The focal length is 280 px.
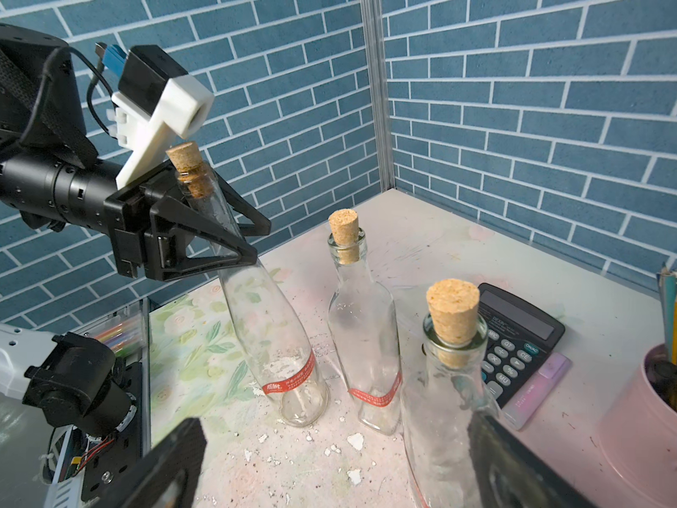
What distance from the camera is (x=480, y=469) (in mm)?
86

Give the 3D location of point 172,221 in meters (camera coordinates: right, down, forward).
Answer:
(-0.124, -0.022, 0.207)

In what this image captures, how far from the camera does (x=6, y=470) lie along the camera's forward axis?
40.1cm

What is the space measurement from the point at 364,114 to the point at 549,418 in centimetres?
74.5

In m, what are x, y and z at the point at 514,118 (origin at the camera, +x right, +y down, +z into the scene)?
(0.323, -0.232, 0.546)

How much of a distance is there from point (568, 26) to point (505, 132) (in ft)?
0.540

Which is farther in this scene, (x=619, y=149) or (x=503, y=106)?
(x=503, y=106)

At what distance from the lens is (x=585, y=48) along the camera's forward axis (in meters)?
0.423

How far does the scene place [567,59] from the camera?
44.5cm

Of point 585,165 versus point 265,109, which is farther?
point 265,109

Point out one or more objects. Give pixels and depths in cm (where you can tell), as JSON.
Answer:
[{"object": "clear round bottle", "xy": [270, 317]}, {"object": "red label", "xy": [291, 380], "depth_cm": 31.4}, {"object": "square corked bottle", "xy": [450, 396]}]

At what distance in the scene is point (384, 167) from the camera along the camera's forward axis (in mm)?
899

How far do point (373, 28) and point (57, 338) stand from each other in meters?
0.846

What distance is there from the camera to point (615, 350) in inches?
15.24

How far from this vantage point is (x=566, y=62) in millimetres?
447

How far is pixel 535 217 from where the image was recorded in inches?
23.09

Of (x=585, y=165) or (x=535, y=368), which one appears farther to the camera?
(x=585, y=165)

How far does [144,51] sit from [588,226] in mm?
647
